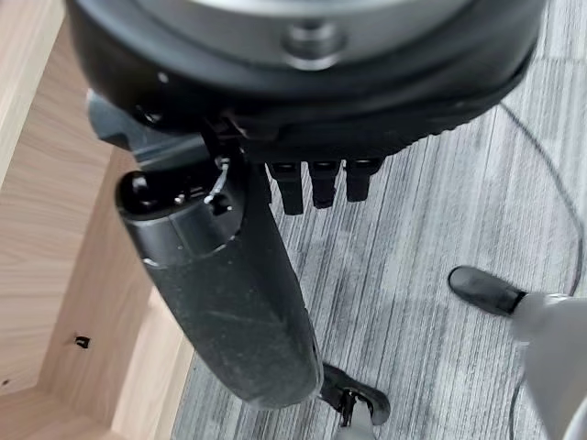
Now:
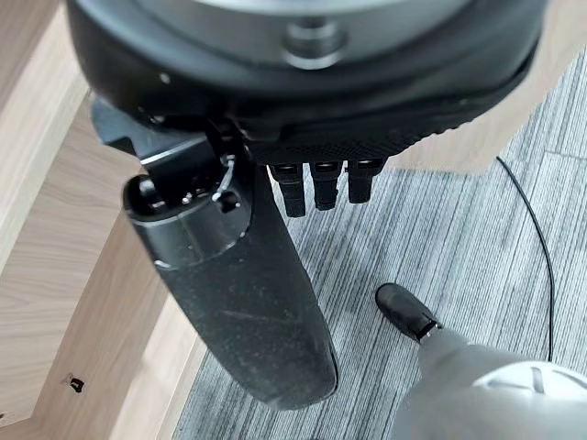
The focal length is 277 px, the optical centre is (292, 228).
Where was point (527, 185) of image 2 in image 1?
hidden
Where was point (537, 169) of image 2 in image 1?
hidden
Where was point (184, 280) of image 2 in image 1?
on the gripper
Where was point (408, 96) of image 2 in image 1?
on the gripper
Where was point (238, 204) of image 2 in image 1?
on the gripper
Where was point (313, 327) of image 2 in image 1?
on the gripper
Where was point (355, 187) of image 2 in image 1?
on the gripper
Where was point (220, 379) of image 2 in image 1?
hidden
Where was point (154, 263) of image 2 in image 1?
on the gripper
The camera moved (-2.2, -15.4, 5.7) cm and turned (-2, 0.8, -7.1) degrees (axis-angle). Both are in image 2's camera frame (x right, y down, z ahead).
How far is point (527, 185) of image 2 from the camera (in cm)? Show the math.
Match in image 1: hidden, so can't triangulate
Depth ≈ 55.0 cm
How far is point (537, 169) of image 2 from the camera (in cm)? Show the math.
Match in image 1: hidden, so can't triangulate
Depth ≈ 55.2 cm
